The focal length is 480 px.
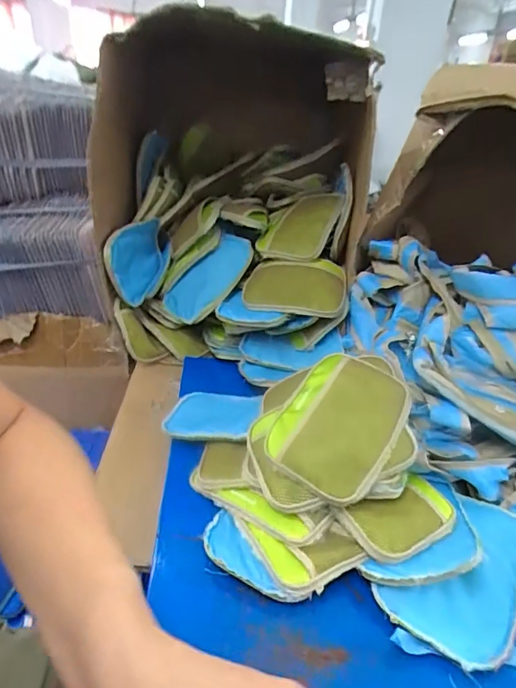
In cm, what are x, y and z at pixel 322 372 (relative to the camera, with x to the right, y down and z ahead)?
(8.5, 3.7, 62.7)

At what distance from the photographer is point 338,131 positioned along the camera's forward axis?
0.910m

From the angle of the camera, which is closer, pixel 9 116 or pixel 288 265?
pixel 288 265

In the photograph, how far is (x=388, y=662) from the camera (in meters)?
0.460

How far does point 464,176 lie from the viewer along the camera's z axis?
0.985 meters

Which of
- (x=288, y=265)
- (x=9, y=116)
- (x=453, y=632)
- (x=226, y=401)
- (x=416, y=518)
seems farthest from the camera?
(x=9, y=116)

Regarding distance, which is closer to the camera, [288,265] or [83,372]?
[288,265]

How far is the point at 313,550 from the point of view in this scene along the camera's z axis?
1.729 ft

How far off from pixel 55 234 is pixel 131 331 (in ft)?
1.022

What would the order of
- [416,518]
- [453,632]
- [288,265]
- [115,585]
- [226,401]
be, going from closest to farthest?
1. [115,585]
2. [453,632]
3. [416,518]
4. [226,401]
5. [288,265]

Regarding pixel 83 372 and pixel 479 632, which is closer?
pixel 479 632

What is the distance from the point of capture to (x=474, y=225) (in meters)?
1.175

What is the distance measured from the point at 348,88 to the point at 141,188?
44.9 centimetres

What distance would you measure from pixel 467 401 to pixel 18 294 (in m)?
0.953

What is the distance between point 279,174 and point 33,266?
1.878 feet

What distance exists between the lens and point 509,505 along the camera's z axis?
587mm

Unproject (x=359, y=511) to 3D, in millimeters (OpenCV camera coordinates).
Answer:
(117, 193, 547)

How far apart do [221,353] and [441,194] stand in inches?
24.27

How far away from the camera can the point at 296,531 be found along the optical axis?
533 mm

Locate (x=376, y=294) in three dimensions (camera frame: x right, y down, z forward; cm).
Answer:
(20.7, -8.7, 82.9)

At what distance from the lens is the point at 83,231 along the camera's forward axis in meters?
1.023

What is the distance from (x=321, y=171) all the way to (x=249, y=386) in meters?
0.515

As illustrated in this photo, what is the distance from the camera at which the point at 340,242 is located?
2.881 feet
